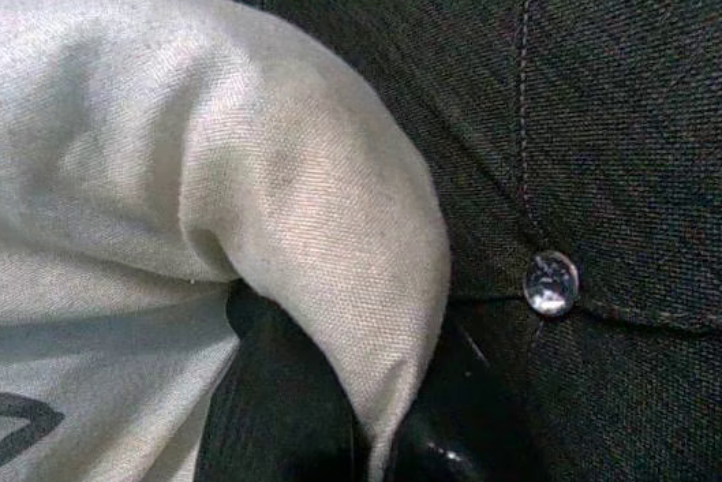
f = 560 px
[request] how wide the shiny button at (549, 284) is, in millimeters? Number only.
[reply] 12
